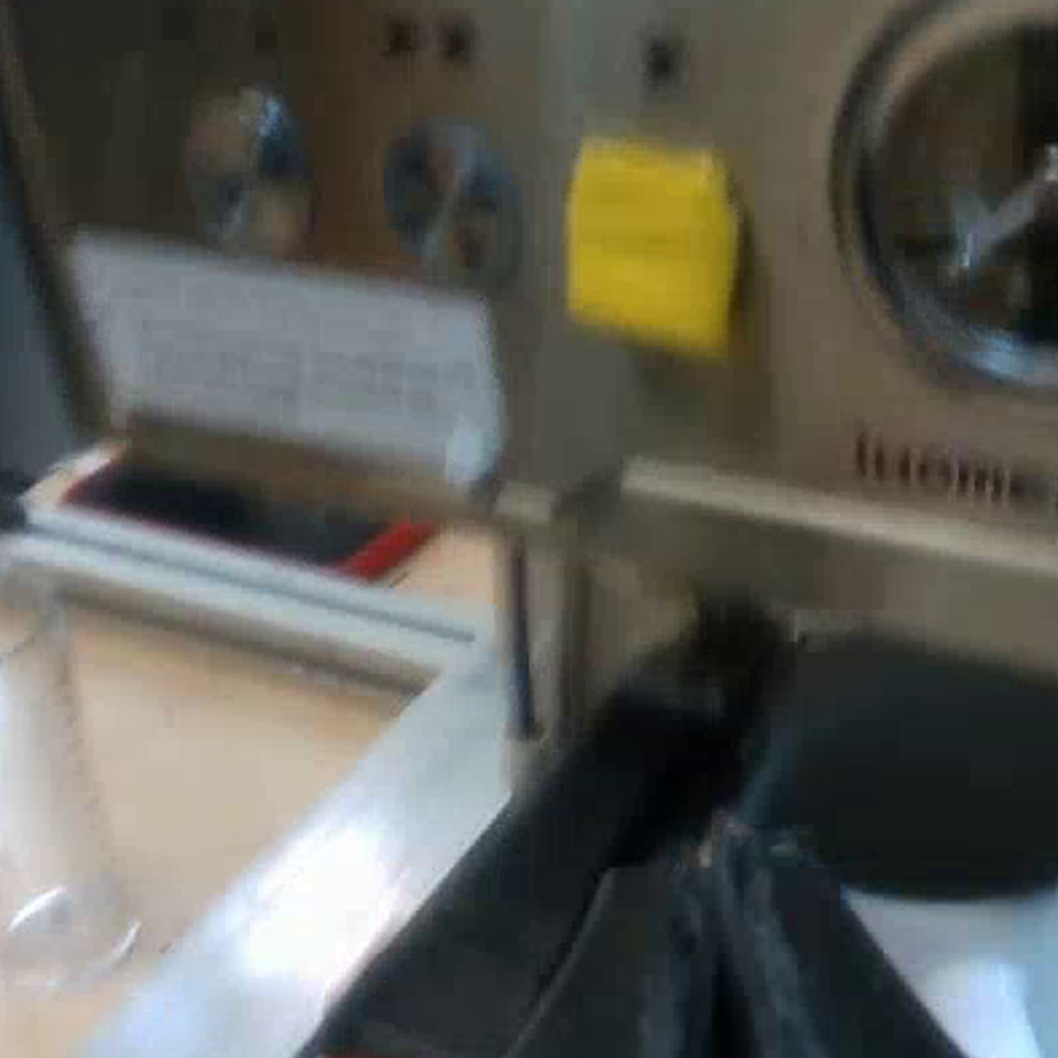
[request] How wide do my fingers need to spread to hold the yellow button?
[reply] roughly 0.8 inches
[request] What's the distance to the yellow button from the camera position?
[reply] roughly 7.2 inches
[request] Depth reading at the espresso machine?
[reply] roughly 6.9 inches
